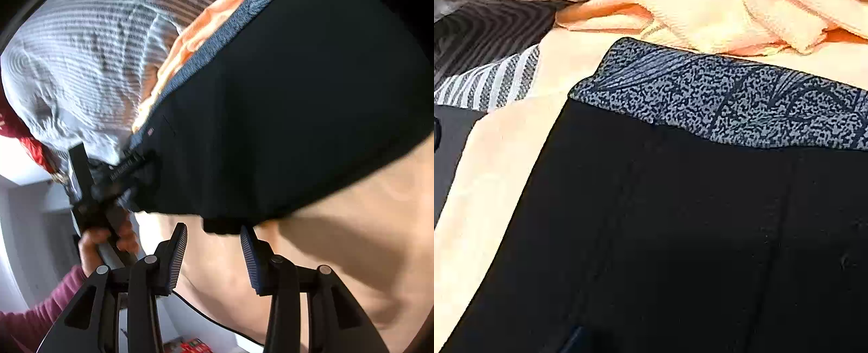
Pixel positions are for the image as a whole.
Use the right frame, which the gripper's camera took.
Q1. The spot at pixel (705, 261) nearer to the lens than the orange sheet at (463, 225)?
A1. yes

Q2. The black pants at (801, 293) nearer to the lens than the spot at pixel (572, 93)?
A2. yes

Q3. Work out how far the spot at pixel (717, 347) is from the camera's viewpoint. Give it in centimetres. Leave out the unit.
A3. 11.5

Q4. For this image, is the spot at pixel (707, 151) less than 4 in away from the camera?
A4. no

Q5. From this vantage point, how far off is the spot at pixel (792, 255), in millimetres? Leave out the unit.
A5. 117

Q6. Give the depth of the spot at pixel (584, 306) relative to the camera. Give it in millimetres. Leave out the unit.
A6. 133

